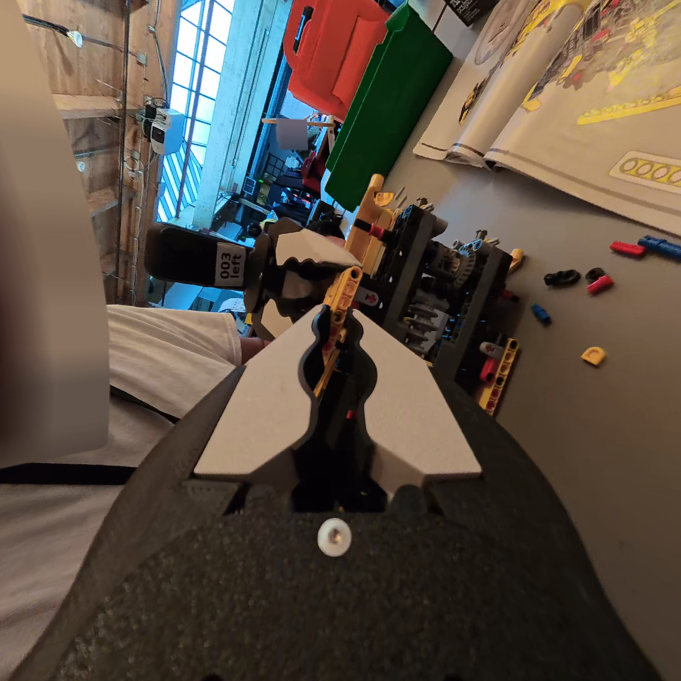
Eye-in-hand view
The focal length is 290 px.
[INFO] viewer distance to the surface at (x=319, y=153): 2.682 m
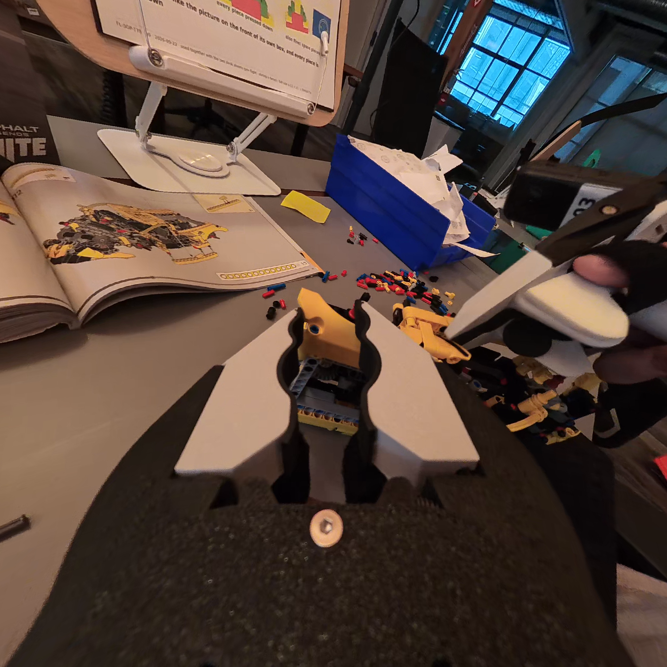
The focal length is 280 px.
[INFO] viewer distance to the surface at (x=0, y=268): 0.178 m
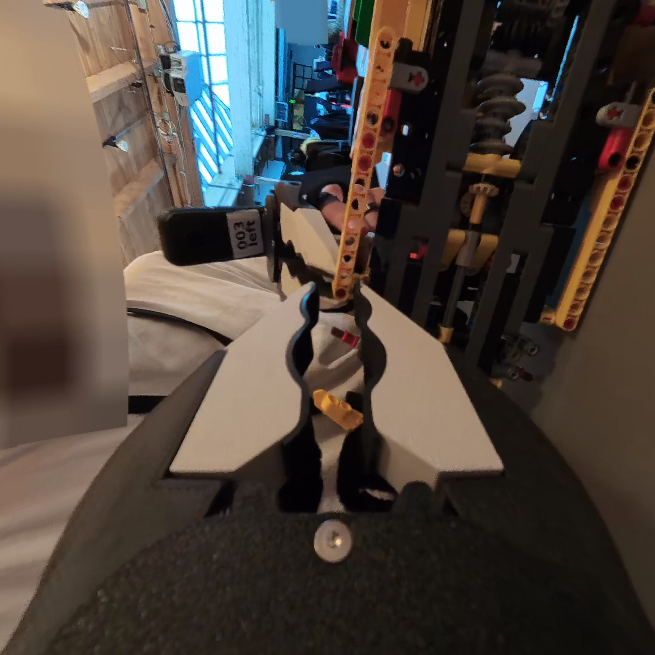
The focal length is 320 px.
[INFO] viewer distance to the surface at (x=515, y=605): 0.043 m
